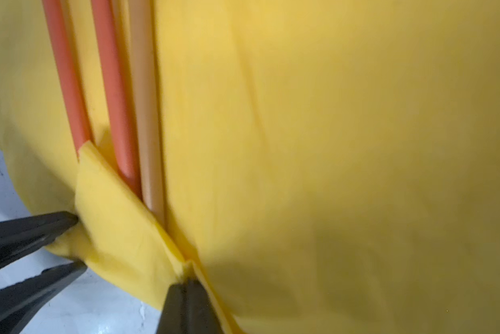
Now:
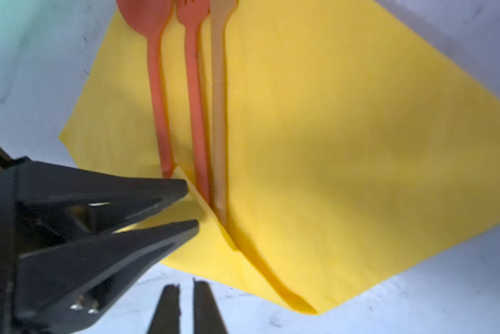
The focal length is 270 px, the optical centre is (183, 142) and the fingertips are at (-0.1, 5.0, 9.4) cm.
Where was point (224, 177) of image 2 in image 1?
[157, 157]
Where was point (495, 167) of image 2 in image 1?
out of view
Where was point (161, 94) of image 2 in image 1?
[61, 23]
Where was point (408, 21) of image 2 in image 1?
out of view
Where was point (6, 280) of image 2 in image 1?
out of view
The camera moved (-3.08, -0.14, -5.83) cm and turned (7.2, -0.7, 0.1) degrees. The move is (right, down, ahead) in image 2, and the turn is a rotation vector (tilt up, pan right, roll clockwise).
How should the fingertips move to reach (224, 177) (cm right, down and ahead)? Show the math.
Match in image 1: (157, 157)
Lens distortion: small
Corrected for the turn = (157, 157) rotated by (-7.2, 0.7, -0.1) degrees = (160, 191)
Parallax in x = 160 - 224 = -64 px
Pixels from centre = 160 - 183 = -23 px
Depth = (focal length * move right - pixels from centre * move ahead) / parallax = (270 * (-3.08) - (-23) * (-5.83)) / (-64) = (-831.6 - 134.09) / (-64) = -965.69 / (-64) = 15.1 cm
Right of the camera ~ 2.3 cm
Down from the camera ~ 1.8 cm
From the fingertips = (right, down, depth) - fingertips = (2.3, 1.8, 15.1) - (-0.1, 5.0, 9.4) = (2.4, -3.2, 5.7) cm
If I closed now, would that point be between the fingertips? no
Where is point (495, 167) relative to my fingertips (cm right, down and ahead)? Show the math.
Match in image 1: out of view, so can't triangulate
Depth by eye ~ 8.9 cm
Right of the camera = (x - centre x) * depth / focal length = (495 - 183) * 8.9 / 270 = 10.3 cm
Down from the camera = (y - centre y) * depth / focal length = (167 - 142) * 8.9 / 270 = 0.8 cm
From the fingertips = (right, down, depth) - fingertips = (10.3, 0.8, 8.9) - (-0.1, 5.0, 9.4) = (10.4, -4.2, -0.5) cm
If I closed now, would that point be between the fingertips? no
